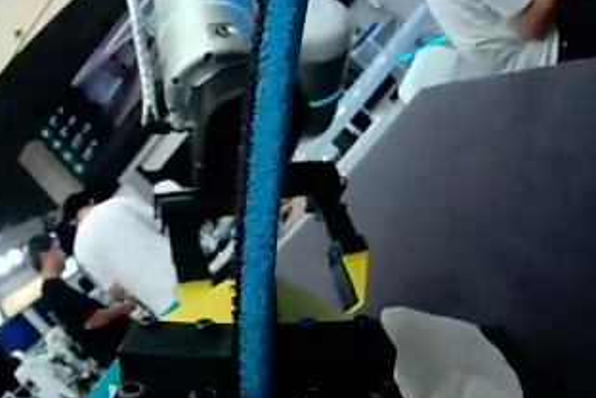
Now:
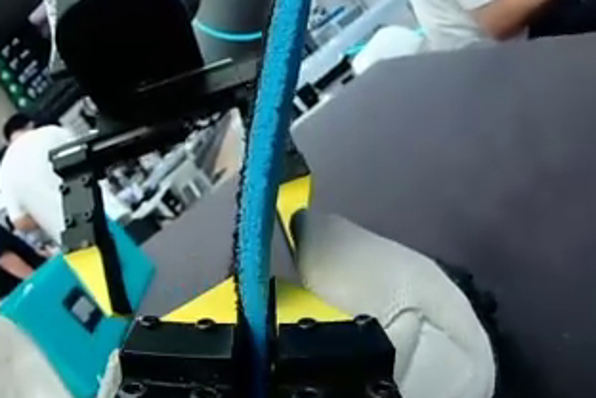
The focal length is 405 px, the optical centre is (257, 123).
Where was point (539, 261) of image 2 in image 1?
[563, 288]
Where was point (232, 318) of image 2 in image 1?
on the gripper
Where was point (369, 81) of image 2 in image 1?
[414, 114]
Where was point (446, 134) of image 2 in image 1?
[488, 171]
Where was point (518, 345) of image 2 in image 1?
[547, 358]
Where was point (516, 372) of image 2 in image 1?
[546, 378]
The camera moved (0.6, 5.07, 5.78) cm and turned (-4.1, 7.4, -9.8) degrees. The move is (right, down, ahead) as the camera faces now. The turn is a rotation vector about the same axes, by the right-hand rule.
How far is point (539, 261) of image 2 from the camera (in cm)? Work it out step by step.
Match in image 1: (563, 288)
Lens distortion: too large to triangulate
Estimated depth ≈ 16.5 cm
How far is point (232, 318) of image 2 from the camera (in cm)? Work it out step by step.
Match in image 1: it moves with the camera, so can't triangulate
Estimated depth ≈ 8.5 cm
